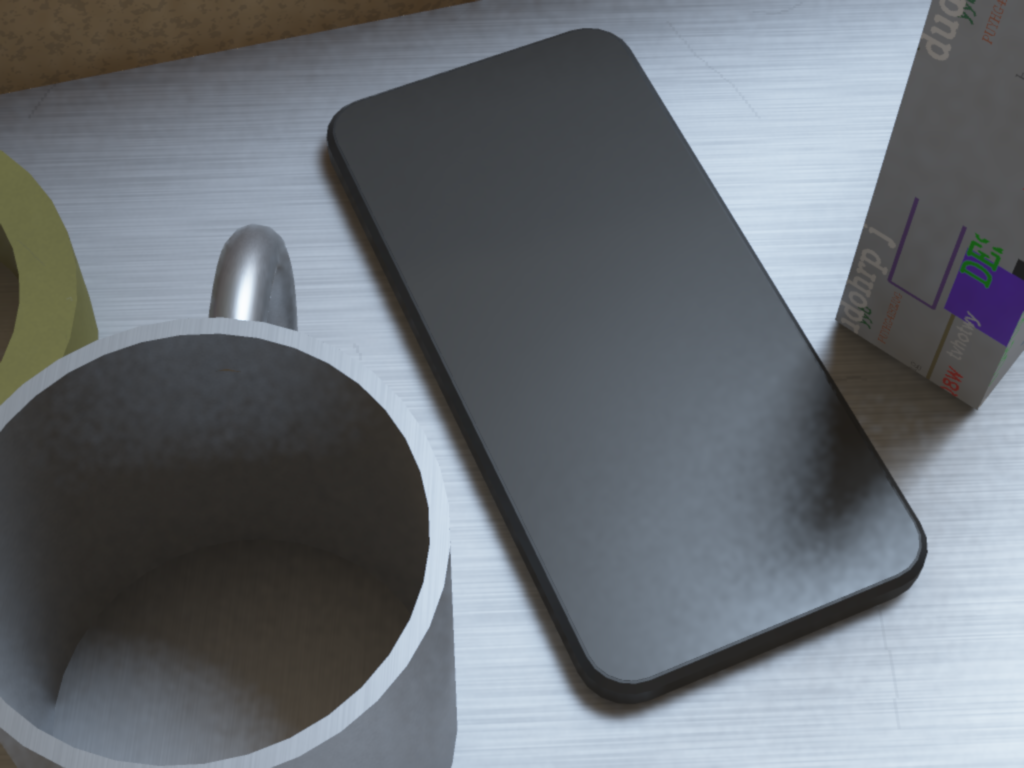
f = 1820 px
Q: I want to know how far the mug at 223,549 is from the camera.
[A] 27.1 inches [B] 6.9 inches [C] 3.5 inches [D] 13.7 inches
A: D
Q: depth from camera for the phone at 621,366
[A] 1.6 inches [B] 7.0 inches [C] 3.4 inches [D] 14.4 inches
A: D
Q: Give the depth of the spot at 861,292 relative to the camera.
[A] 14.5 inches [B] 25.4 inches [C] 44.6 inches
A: A
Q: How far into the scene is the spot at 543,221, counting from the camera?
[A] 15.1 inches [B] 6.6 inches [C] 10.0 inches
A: A
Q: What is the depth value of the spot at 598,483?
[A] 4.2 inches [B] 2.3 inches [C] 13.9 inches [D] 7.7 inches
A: C
